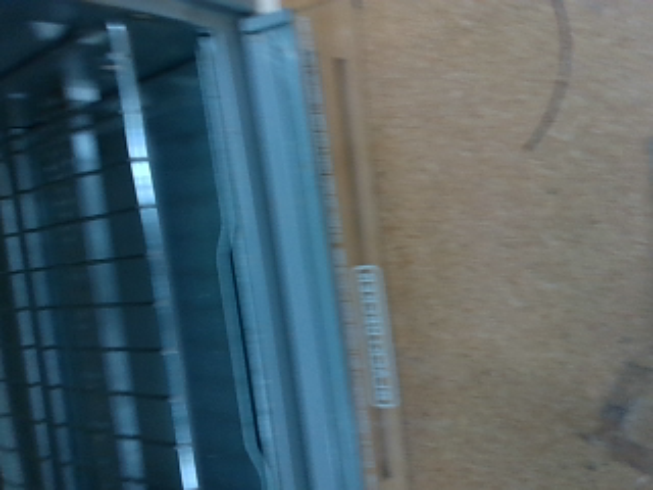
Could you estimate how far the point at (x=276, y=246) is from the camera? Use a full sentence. From the look of it, the point at (x=276, y=246) is 27.7 cm from the camera.
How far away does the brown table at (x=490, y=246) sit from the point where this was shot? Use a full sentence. From the lens, the brown table at (x=490, y=246) is about 29.6 cm away.
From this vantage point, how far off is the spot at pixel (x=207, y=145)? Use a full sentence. The spot at pixel (x=207, y=145) has a depth from the camera of 30.5 cm.
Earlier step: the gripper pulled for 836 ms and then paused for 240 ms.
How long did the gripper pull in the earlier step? The gripper pulled for 836 ms.
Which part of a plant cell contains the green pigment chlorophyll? Chlorophyll is found in the chloroplasts.
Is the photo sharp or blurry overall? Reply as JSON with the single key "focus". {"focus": "blurry"}
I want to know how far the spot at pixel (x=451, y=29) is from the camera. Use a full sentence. The spot at pixel (x=451, y=29) appears at a camera distance of 29.8 cm.
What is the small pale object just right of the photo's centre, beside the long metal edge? It is a narrow, pale strip with a row of small slots or openings along it.
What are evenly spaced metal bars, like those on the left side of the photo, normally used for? Holding or supporting items
